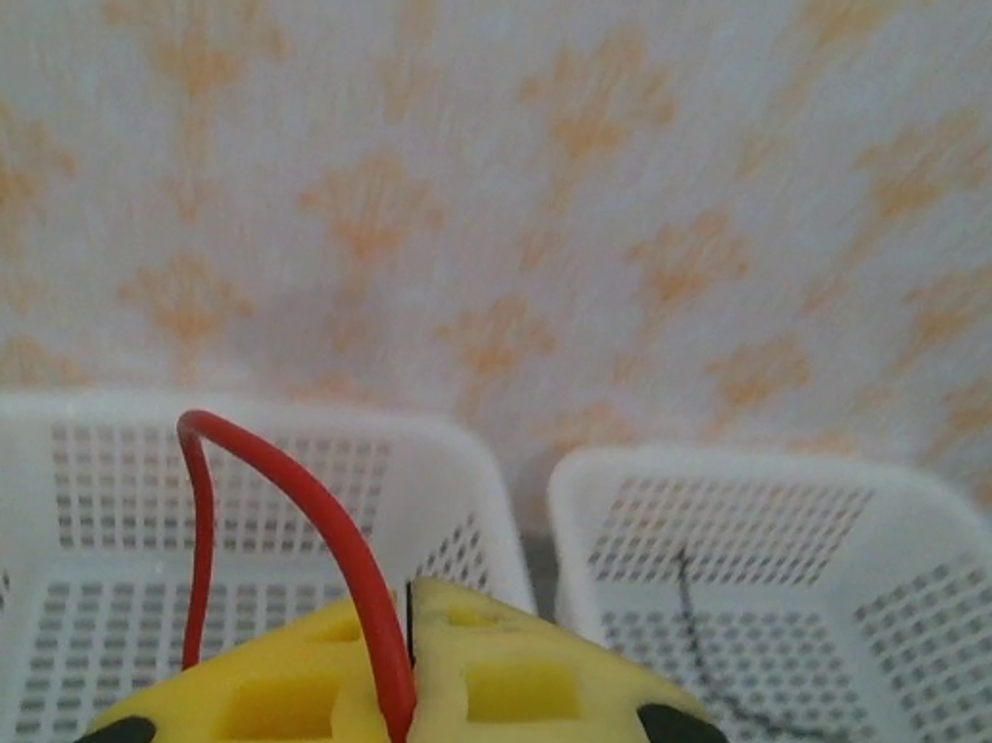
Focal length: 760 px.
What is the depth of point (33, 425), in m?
0.345
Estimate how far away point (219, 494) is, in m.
0.388
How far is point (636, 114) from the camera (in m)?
0.279
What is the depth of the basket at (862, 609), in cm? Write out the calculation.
Physical size ≈ 15.3 cm
Edges: (758, 710), (865, 464)
Size in the image = √((865 - 758)² + (710 - 464)²) = 268 px
Depth = focal length · physical size / size in the image = 760 · 15.3 / 268 = 43.4 cm
